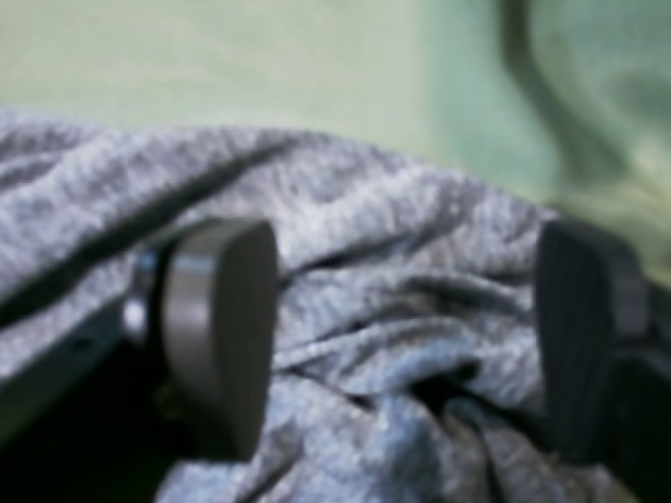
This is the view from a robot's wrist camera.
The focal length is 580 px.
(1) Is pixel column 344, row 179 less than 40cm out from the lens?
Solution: yep
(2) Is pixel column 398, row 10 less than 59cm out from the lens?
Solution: yep
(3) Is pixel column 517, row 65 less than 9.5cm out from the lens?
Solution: nope
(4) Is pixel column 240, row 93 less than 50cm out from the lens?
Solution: yep
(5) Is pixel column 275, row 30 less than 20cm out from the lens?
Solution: nope
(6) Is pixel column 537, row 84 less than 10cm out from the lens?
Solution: nope
